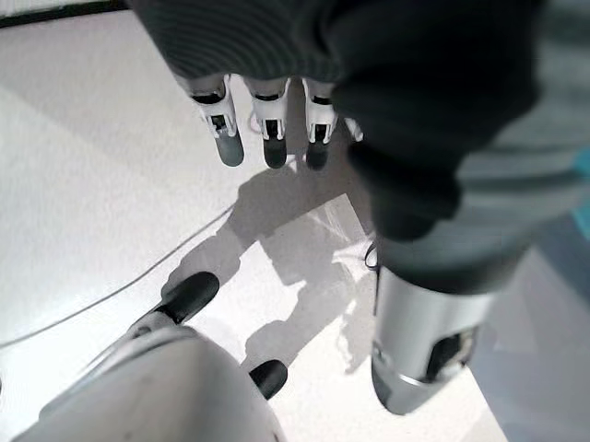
[request] Would you say point (112, 307) sits under 10 inches away from the camera?
[reply] No.
[request] Check: point (107, 279) nearer than 60 inches to camera?
[reply] Yes.
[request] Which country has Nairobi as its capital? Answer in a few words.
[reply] Kenya
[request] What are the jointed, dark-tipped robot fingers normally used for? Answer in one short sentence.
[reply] They are used for gripping and handling objects.
[request] camera to the point at (102, 184) distance pls
Use inches. Leave out the unit.
[reply] 23.3
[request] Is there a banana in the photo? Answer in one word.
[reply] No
[request] how about point (256, 261), is it farther than 12 inches from the camera
[reply] Yes.
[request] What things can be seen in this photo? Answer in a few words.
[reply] Robot fingers, a pale surface, a thin line, shadows
